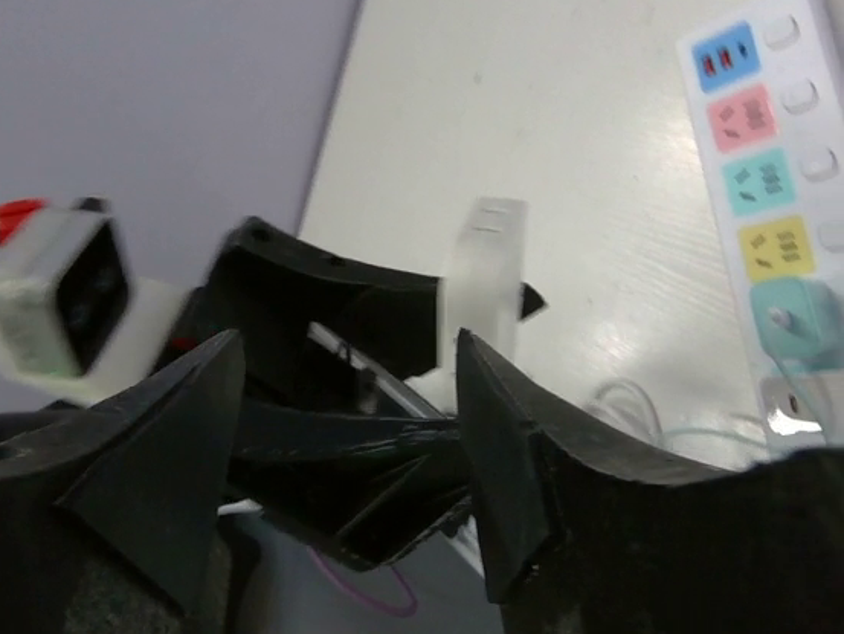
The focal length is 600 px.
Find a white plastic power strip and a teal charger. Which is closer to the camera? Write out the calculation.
White plastic power strip: pixel (760, 69), depth ≈ 35.9 cm
Teal charger: pixel (794, 310), depth ≈ 30.5 cm
Compare the depths: 30.5 < 35.9
Answer: teal charger
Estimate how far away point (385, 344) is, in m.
0.25
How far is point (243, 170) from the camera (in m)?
0.72
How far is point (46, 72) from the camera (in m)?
0.56
